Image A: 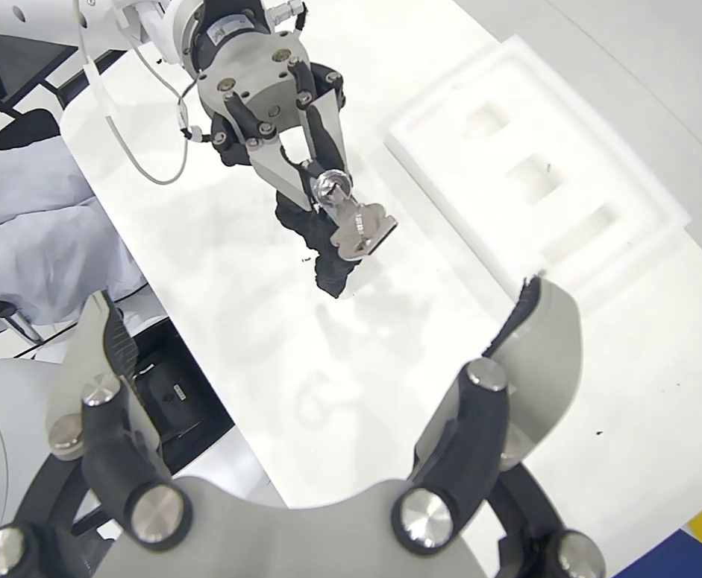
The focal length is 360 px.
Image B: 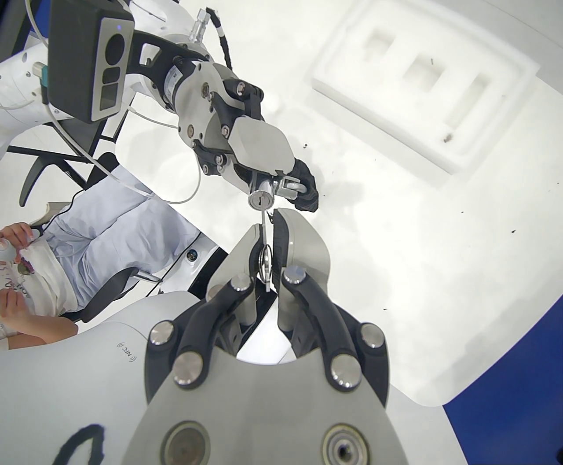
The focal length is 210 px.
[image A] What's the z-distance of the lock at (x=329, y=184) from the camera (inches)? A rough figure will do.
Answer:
7 in.
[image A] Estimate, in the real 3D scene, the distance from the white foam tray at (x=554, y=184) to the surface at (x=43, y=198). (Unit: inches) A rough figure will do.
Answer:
About 32 in apart.
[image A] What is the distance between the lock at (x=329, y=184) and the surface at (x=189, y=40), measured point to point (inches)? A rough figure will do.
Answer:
About 7 in.
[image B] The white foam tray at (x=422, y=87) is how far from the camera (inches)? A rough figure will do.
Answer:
About 13 in from the camera.
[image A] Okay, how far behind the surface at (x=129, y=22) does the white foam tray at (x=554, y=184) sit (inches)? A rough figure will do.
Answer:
My estimate is 8 in.
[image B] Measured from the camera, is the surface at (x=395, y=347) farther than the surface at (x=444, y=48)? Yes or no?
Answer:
Yes
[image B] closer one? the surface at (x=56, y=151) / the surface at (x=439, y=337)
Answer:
The surface at (x=439, y=337) is nearer the lens.
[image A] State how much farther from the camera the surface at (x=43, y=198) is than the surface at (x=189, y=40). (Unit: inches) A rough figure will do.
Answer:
Estimated 13 in.
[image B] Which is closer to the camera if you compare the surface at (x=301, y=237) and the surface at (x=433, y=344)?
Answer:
The surface at (x=301, y=237) is closer.
